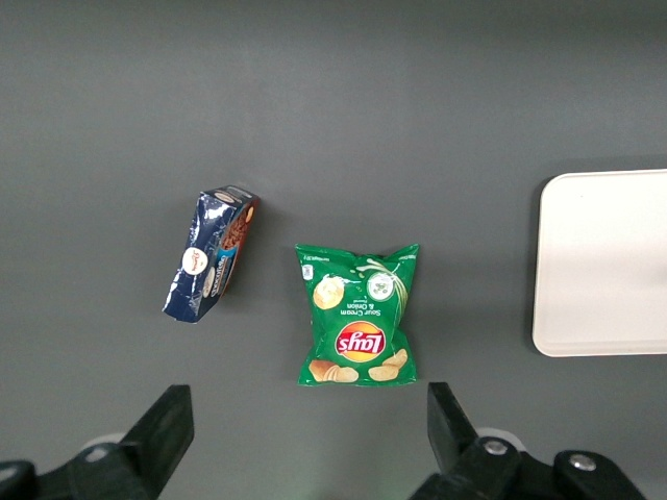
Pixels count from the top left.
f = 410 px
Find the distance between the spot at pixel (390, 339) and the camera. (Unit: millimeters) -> 527 mm
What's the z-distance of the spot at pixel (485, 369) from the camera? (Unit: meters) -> 0.599 m
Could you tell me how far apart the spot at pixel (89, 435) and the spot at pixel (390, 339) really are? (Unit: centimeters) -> 51.3 cm
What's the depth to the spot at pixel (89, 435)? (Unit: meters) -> 0.643 m
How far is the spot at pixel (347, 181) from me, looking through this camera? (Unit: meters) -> 0.541 m
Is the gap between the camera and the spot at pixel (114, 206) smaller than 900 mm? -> yep
